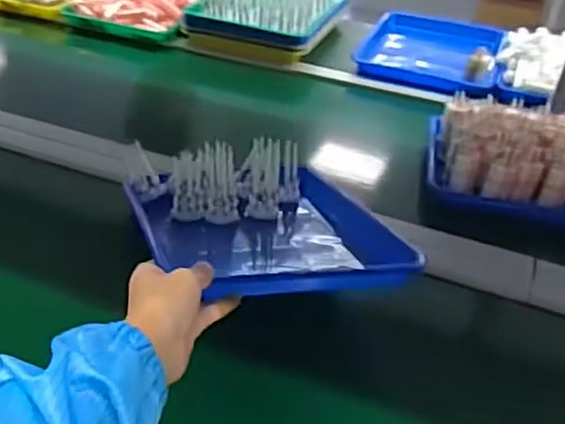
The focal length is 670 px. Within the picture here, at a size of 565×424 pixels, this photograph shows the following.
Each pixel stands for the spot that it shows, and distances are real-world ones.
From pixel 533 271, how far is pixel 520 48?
56.4 cm

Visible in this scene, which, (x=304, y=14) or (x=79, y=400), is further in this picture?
(x=304, y=14)

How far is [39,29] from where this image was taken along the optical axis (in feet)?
4.30

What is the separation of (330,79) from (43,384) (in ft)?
2.96

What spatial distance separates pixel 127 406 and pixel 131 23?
39.74 inches

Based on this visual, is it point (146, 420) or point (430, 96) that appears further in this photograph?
point (430, 96)

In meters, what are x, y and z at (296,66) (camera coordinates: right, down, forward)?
(0.021, -0.251, 1.199)

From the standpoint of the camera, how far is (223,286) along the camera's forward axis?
58.5 cm

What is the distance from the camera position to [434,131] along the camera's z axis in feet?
3.27

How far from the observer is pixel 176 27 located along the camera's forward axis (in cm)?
125.0

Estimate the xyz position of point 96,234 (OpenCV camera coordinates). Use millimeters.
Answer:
(-330, 40, 1167)

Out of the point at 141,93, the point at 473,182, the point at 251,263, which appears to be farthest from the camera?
the point at 141,93

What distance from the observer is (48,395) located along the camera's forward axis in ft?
1.13

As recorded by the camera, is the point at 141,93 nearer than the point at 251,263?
No

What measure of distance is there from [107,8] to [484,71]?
0.68 meters

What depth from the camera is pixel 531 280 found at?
77.1cm

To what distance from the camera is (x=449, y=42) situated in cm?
133.5

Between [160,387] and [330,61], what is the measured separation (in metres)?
1.08

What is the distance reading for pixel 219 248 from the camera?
0.79 m

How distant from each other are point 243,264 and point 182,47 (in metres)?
0.58

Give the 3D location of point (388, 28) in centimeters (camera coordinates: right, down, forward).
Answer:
(20.8, -36.9, 142.6)

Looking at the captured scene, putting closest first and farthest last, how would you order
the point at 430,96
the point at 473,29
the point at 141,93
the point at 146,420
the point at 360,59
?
1. the point at 146,420
2. the point at 430,96
3. the point at 360,59
4. the point at 473,29
5. the point at 141,93

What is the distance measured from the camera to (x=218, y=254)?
793 millimetres
